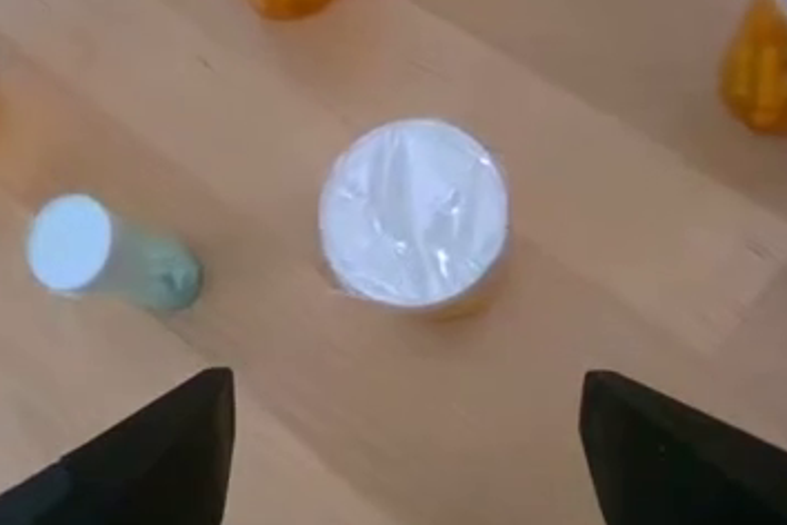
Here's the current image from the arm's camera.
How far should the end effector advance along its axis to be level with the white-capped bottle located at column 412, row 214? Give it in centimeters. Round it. 7 cm
